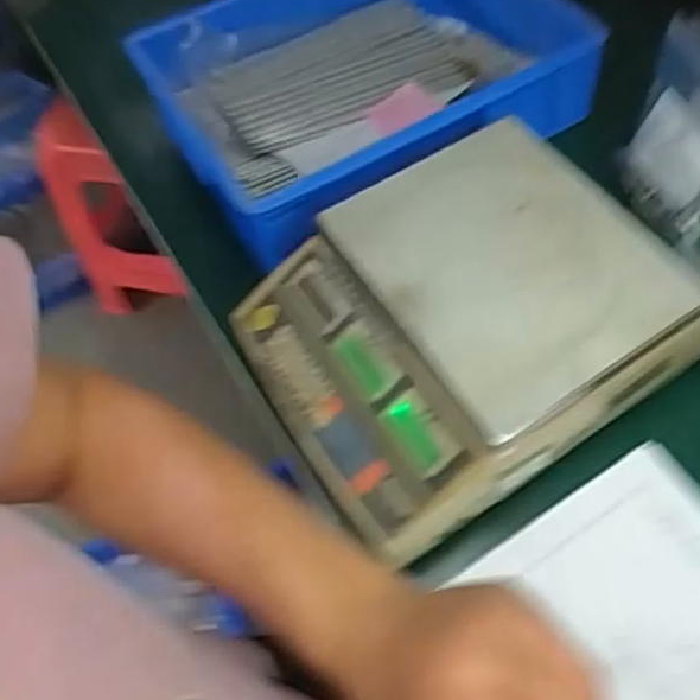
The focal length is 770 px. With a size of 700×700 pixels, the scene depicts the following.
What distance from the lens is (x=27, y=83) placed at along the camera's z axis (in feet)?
5.106

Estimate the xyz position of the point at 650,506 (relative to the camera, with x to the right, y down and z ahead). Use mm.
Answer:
(232, 119, 586)

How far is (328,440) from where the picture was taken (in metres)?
0.598

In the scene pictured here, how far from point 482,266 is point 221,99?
35.3 centimetres

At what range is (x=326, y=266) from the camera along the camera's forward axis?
63.5 centimetres

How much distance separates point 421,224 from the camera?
61.0cm

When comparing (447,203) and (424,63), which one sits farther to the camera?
(424,63)

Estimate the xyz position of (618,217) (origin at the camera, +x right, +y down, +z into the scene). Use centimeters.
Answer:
(21.7, -10.7, 59.5)

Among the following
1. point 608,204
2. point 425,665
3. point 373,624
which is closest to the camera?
point 425,665

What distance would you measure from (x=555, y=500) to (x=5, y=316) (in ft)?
1.426

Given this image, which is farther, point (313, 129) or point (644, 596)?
point (313, 129)

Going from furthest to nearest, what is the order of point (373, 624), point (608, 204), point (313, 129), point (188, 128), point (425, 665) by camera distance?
point (313, 129) > point (188, 128) > point (608, 204) > point (373, 624) > point (425, 665)

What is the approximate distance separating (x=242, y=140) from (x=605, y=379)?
1.421 ft

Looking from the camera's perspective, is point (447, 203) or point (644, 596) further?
point (447, 203)

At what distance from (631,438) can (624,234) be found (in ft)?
0.537

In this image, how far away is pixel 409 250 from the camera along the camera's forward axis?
596mm

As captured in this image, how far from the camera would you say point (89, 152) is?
3.845 feet

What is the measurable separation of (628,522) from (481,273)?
22.0cm

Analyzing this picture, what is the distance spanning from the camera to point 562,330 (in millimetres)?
545

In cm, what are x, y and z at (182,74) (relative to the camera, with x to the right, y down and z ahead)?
(-17.0, -28.3, 78.1)

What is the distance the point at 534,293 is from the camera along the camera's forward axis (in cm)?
56.5

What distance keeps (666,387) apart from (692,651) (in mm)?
202

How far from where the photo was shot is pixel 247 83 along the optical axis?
2.564ft
